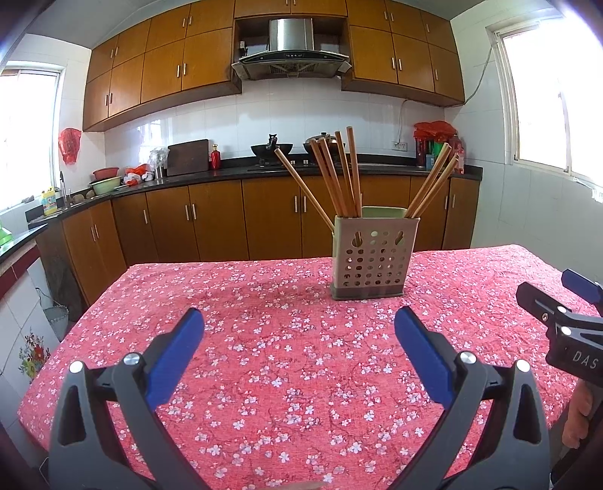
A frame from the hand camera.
- Looking at this photo, would you say the surface at (274, 250) is nearer to the camera than the surface at (362, 243)? True or false?
- False
- Looking at this photo, would you say the surface at (421, 284) is nearer to the camera than the surface at (276, 73)? True or false?
- True
- Looking at this photo, would you say the surface at (162, 218) is nearer to the camera than the surface at (187, 297)? True or false?
- False
